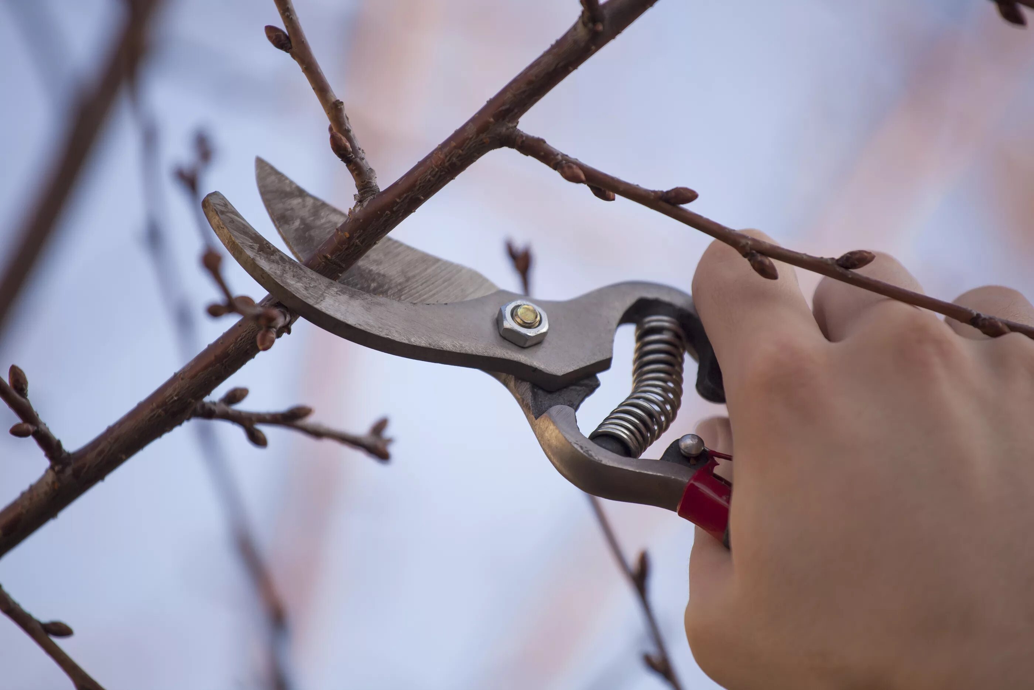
Find the distance between the red handle grip @ <707, 502> and the metal spring @ <649, 386>.

Just about 37 mm.

So how far away from us is the red handle grip in this picture?

Depth: 255 mm.

For this image, determine the depth of the metal spring @ <649, 386>.

Close to 282 mm.

